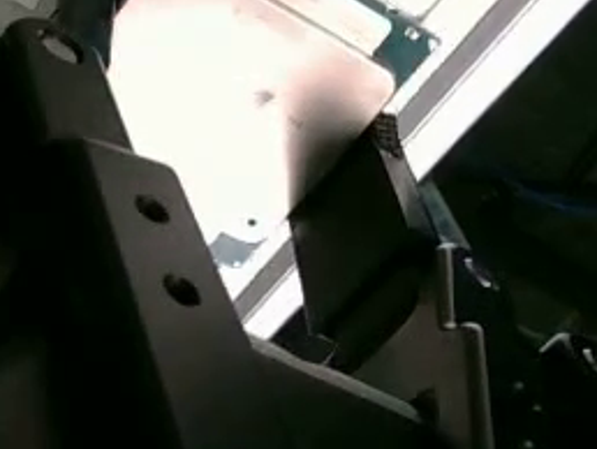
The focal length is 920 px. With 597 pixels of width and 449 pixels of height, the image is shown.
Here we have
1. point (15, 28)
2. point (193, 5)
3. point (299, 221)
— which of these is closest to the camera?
point (15, 28)

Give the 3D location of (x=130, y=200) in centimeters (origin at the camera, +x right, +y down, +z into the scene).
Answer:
(-1.6, -0.2, 8.9)

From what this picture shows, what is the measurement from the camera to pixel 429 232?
14.0 cm

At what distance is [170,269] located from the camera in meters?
0.084

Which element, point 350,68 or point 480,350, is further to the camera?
point 350,68

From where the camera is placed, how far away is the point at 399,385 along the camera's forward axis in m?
0.119

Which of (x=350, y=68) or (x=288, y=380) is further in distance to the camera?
(x=350, y=68)

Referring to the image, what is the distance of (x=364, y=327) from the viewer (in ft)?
0.459

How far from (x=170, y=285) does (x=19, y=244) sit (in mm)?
18

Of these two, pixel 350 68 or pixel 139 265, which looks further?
pixel 350 68

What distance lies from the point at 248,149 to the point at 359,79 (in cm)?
2.0

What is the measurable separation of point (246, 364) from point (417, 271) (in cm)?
6.1

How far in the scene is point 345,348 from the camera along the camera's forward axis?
0.140 meters

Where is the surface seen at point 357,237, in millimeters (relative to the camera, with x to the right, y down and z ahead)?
(9, 2, 147)

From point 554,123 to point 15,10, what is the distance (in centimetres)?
121.6

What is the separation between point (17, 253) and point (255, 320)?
0.249 m

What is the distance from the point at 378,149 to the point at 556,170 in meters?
1.220

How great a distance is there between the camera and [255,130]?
148mm

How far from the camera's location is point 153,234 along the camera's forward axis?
8.7 centimetres

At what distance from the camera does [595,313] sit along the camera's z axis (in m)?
1.480

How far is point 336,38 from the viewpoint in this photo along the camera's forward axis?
5.54 inches

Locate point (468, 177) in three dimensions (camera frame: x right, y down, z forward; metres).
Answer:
(0.229, -0.064, 1.318)

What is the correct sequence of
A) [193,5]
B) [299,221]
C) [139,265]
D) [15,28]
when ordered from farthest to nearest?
[299,221] > [193,5] > [15,28] > [139,265]
